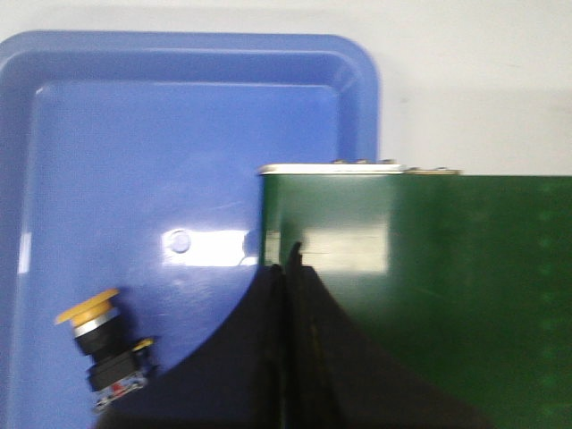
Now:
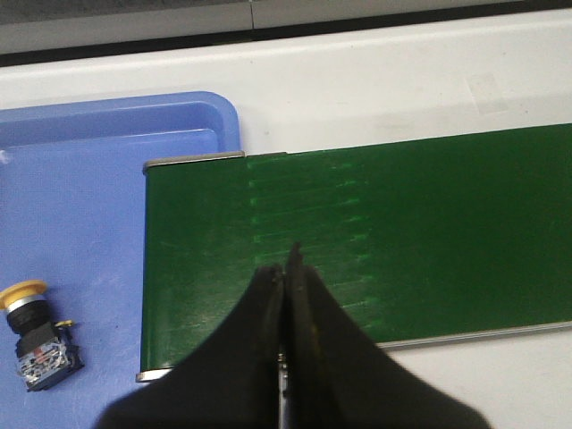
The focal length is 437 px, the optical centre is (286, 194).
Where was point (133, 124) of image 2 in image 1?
[227, 70]
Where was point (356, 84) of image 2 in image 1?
[535, 39]
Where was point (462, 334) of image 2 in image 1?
out of view
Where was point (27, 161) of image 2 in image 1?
[78, 103]
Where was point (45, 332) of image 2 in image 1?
[124, 363]
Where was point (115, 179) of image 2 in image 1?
[200, 146]
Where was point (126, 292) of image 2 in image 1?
[216, 304]
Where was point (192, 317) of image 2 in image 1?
hidden
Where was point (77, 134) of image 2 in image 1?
[147, 74]
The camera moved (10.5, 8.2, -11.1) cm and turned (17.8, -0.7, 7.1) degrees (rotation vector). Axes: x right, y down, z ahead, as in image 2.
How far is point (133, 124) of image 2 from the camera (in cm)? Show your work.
Match in image 1: (227, 70)
Lens distortion: small
Without the rotation = (227, 70) rotated by (-17.8, 0.7, -7.1) degrees = (228, 216)
Parallax in x = 228 − 133 = 95 px
Pixels from centre = 228 − 286 = -58 px
Depth = (focal length × move right − pixels from centre × move ahead) / parallax = (437 × 10.5 − (-58) × (-11.1)) / 95 = (4588.5 − 643.8) / 95 = 3944.7 / 95 = 41.5 cm
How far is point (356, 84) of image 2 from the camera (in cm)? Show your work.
Match in image 1: (535, 39)
Lens distortion: small
Without the rotation = (535, 39) rotated by (-17.8, 0.7, -7.1) degrees = (513, 152)
Parallax in x = 513 − 356 = 157 px
Pixels from centre = 513 − 286 = 227 px
Depth = (focal length × move right − pixels from centre × move ahead) / parallax = (437 × 10.5 − 227 × (-11.1)) / 157 = (4588.5 − (-2519.7)) / 157 = 7108.2 / 157 = 45.3 cm
